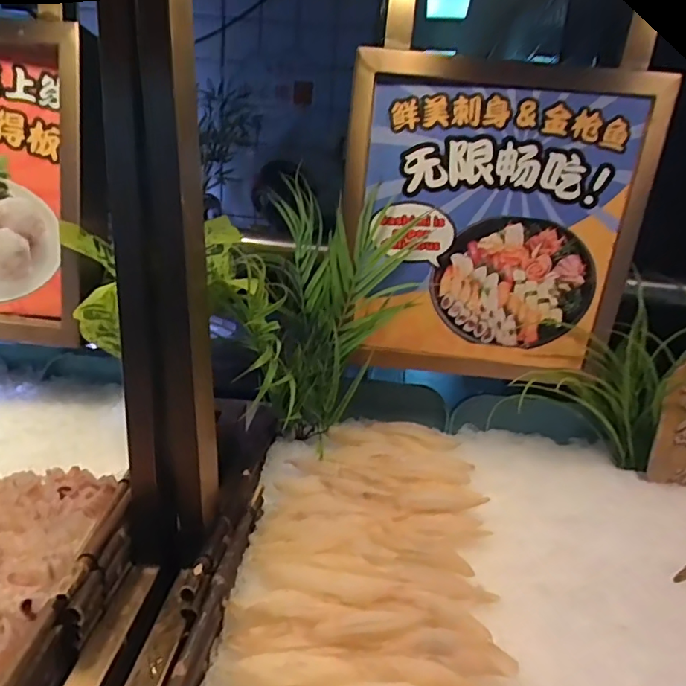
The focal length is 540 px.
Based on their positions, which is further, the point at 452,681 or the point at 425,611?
the point at 425,611

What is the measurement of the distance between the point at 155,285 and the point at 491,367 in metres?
0.415

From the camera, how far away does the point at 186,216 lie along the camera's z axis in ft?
1.449

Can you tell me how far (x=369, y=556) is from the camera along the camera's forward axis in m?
0.540

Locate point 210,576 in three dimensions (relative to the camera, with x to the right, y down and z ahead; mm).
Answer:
(-119, 211, 488)

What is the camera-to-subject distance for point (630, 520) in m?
0.610

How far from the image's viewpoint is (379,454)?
2.249 feet

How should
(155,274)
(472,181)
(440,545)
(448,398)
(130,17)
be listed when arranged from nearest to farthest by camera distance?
1. (130,17)
2. (155,274)
3. (440,545)
4. (472,181)
5. (448,398)

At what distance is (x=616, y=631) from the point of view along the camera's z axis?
0.496 m

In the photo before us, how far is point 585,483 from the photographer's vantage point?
66.4 centimetres

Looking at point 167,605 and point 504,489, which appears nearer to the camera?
point 167,605

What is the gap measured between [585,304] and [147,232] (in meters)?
0.508

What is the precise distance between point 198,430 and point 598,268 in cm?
49.1

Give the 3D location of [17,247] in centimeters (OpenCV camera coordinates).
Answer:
(-41.8, -12.3, 69.8)

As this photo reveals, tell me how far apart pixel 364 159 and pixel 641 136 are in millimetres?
309

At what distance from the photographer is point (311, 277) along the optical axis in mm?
668

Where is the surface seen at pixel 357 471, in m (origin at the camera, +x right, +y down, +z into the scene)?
(0.018, 0.157, 0.659)

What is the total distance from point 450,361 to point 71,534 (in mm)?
466

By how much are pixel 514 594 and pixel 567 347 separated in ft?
1.021

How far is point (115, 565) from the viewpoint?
507mm

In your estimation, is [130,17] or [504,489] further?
[504,489]

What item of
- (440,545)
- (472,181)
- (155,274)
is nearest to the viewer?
(155,274)

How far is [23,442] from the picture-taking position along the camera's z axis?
65.1 cm
